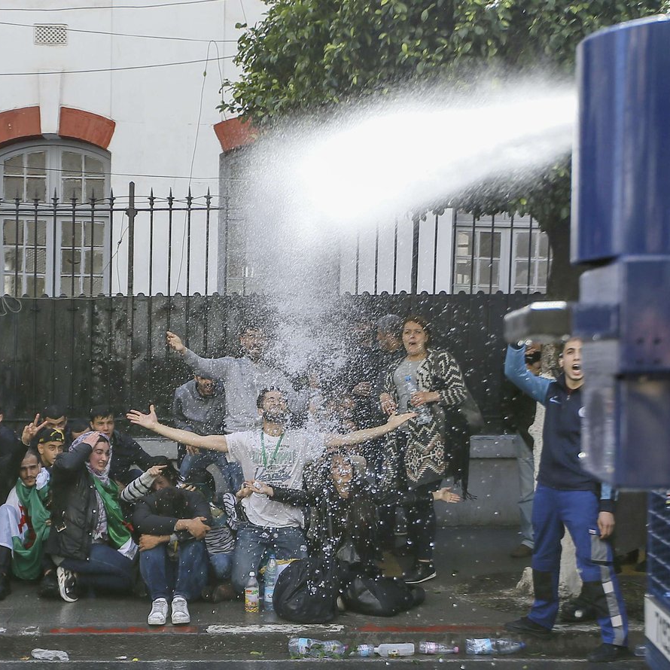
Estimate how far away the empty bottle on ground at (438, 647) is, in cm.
575.8
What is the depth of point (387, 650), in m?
5.74
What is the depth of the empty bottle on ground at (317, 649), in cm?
574.2
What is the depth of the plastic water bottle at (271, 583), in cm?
639.8
